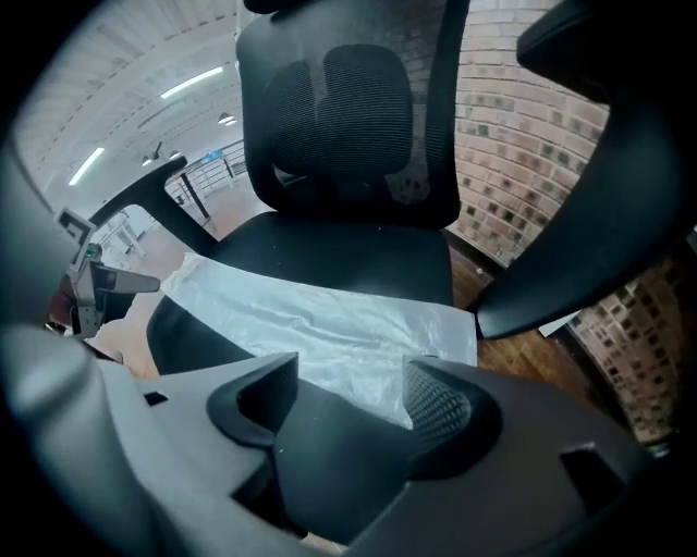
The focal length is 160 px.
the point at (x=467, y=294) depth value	570 millimetres.
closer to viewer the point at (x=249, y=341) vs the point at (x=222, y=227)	The point at (x=249, y=341).
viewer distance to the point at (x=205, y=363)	157 millimetres.
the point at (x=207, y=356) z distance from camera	163 millimetres.
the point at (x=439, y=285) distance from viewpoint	198 millimetres.
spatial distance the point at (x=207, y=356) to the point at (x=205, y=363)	10 millimetres.
